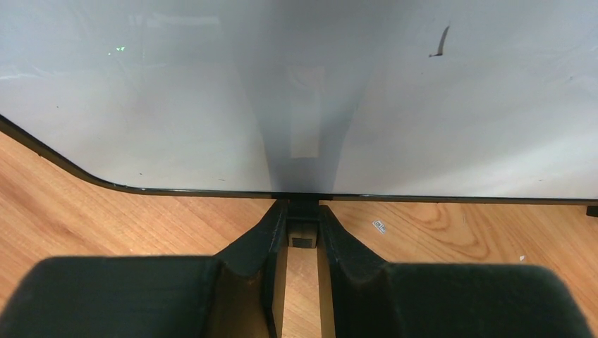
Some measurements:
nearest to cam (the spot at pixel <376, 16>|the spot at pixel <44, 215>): The spot at pixel <376, 16>.
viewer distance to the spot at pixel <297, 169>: 10.5 cm.
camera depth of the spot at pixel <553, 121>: 7.6 cm.
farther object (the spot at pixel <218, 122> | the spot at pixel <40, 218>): The spot at pixel <40, 218>.
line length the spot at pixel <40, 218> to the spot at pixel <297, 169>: 13.8 cm.
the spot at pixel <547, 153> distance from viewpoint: 9.1 cm.
